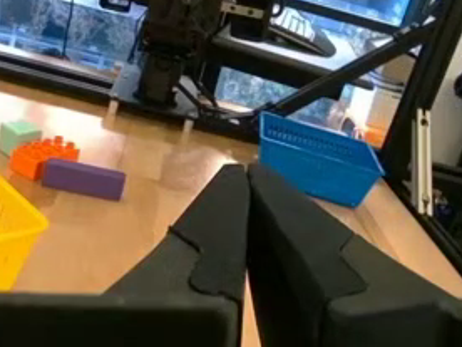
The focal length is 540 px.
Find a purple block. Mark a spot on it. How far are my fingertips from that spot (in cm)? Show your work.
Where the fingertips would meet: at (246, 188), depth ~ 11.0 cm
Purple block: at (69, 175), depth ~ 50.6 cm
Forward = object depth - fingertip depth = 50.6 - 11.0 = 39.6 cm
Right of the fingertips ~ -12.8 cm
Down from the fingertips ~ 5.7 cm
Straight-line distance = sqrt(forward**2 + right**2 + down**2) = sqrt(39.6**2 + (-12.8)**2 + 5.7**2) = 42.0 cm
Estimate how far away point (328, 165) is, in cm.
63.6
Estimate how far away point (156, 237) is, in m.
0.482
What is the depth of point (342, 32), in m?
3.603
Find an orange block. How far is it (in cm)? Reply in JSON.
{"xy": [29, 156], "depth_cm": 51.2}
